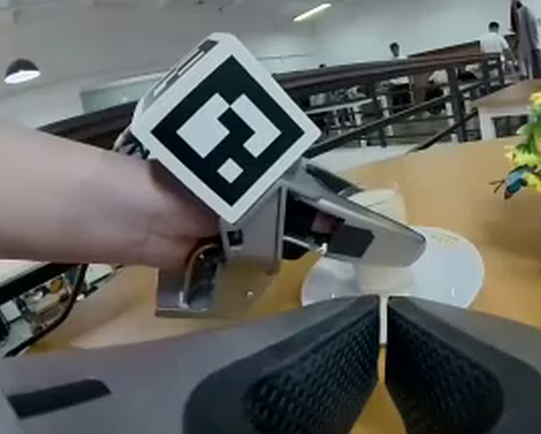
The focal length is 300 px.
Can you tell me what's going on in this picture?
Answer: A person's arm reaches in with a gripper device bearing a printed marker, over a tan table with a round white dish-like object, while another gripper's dark fingers show in the foreground.
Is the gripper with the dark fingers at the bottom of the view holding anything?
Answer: Nothing that I can see
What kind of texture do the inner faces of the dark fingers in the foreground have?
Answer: They have a bumpy, grid-like texture.
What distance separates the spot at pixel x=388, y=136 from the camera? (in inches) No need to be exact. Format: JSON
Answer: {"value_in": 149}
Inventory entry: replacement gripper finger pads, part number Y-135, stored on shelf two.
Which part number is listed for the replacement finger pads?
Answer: Y-135
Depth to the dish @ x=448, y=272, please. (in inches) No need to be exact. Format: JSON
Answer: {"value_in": 9}
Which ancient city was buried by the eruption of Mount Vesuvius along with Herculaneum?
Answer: Pompeii
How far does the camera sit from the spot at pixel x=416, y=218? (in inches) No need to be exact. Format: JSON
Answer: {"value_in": 13}
